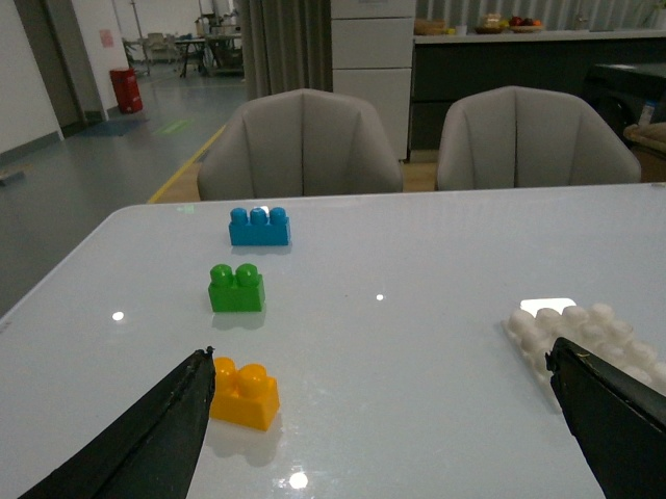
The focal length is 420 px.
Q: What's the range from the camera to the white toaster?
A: I can't spot any white toaster.
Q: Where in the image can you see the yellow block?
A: (245, 393)
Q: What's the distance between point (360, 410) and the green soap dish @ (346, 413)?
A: There isn't a green soap dish in this view.
